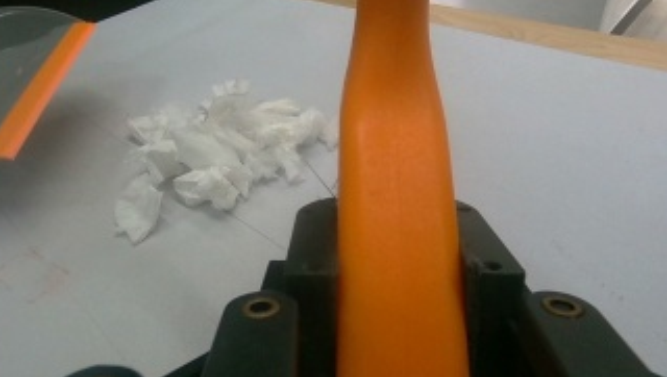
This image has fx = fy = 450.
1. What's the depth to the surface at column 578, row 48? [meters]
around 0.428 m
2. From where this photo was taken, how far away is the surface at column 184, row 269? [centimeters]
around 24.5 cm
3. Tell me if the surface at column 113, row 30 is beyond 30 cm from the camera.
yes
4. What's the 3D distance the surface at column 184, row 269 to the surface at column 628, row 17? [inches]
around 82.8 in
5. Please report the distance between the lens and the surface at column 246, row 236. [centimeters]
around 25.9 cm
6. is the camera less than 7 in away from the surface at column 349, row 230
yes
